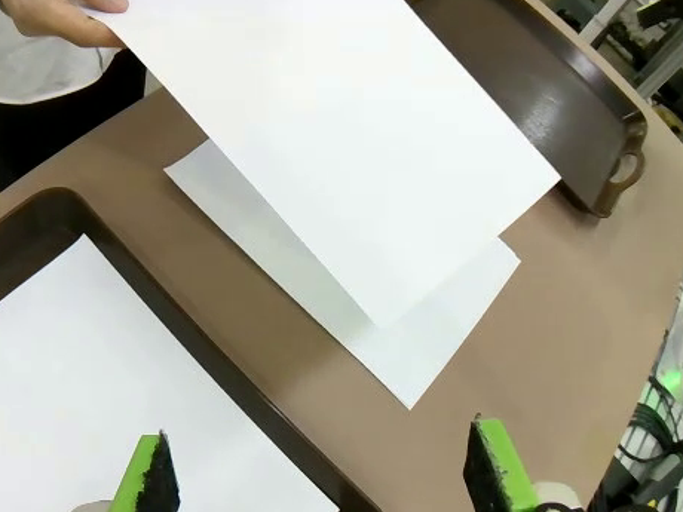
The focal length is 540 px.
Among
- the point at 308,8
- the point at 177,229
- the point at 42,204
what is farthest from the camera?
the point at 177,229

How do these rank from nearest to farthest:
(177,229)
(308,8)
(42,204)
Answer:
(308,8)
(42,204)
(177,229)

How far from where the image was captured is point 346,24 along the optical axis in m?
0.353

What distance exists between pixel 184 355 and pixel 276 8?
0.858 feet

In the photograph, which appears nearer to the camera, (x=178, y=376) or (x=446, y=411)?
(x=178, y=376)

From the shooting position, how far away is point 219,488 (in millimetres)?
361

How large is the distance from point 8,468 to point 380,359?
1.024 ft

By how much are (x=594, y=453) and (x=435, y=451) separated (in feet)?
0.638

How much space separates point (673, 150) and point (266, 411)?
0.795 metres

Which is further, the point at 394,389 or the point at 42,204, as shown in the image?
the point at 394,389

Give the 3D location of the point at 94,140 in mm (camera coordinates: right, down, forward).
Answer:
(-223, -107, 445)

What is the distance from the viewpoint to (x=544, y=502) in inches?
3.97

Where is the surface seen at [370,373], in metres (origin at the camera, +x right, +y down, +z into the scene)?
(0.025, 0.098, 0.444)

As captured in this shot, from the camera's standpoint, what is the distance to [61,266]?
386 millimetres

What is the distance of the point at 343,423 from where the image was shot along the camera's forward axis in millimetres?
419

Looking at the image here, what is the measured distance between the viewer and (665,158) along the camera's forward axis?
76.1cm

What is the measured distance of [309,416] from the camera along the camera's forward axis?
41.2cm

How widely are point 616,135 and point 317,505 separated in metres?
0.655

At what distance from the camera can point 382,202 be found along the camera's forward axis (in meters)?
0.334

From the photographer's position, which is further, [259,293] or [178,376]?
[259,293]

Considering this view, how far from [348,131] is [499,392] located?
29.0 centimetres

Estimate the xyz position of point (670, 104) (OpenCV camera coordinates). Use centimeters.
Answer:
(158.3, -72.1, 216.6)

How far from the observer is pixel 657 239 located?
0.662m
